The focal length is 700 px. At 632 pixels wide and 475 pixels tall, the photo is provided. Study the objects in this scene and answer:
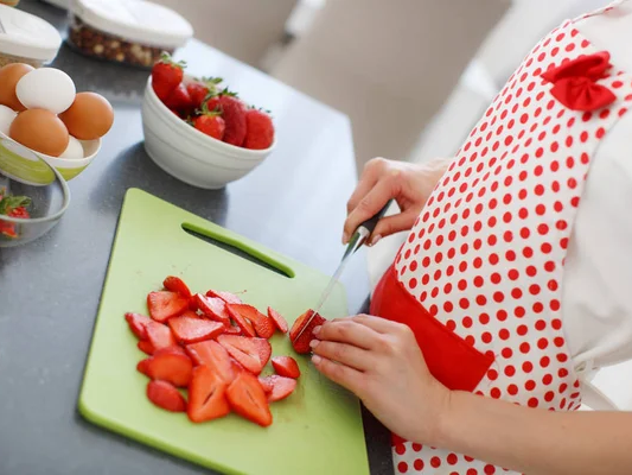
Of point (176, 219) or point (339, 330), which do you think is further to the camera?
point (176, 219)

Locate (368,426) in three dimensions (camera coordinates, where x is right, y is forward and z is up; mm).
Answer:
(70, 939, -255)

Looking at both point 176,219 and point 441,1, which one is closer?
point 176,219

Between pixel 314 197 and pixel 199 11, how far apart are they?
1.21 meters

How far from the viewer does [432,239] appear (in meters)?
0.95

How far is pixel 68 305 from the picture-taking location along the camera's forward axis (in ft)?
2.58

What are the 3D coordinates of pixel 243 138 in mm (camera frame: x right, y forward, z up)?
(-120, 1150, 164)

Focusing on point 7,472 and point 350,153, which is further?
point 350,153

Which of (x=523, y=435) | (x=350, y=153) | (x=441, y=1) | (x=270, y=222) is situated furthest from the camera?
(x=441, y=1)

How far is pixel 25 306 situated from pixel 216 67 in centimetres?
107

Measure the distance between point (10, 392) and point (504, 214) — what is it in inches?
23.6

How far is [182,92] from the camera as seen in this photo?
3.72ft

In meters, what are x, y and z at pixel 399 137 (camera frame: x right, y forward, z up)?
(0.31, 2.61, 0.38)

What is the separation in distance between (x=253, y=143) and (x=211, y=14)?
1381mm

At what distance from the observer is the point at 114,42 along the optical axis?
4.52 feet

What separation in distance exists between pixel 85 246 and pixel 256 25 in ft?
5.70

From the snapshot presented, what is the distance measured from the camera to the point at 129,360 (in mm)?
747

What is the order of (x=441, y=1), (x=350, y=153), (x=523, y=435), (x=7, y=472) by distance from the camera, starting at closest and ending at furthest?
(x=7, y=472) < (x=523, y=435) < (x=350, y=153) < (x=441, y=1)

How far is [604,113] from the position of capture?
2.71 ft

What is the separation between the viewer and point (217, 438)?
2.41 feet

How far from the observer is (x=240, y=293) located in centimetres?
99

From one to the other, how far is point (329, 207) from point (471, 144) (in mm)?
491

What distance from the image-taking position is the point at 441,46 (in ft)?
8.05
